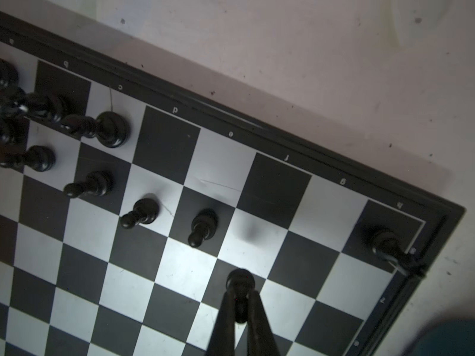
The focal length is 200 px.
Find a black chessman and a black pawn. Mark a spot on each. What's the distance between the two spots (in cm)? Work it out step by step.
Black chessman: at (97, 184), depth ~ 12.3 cm
Black pawn: at (145, 213), depth ~ 12.3 cm
Difference in the image plane ~ 3.4 cm
Depth difference = 12.3 - 12.3 = 0.0 cm
Straight-line distance = sqrt(difference in the image plane**2 + depth difference**2) = sqrt(3.4**2 + 0.0**2) = 3.4 cm
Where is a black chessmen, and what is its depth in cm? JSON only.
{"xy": [109, 126], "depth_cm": 11.2}
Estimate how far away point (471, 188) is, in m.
0.131
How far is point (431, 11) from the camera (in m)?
0.115
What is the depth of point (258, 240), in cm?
12.9
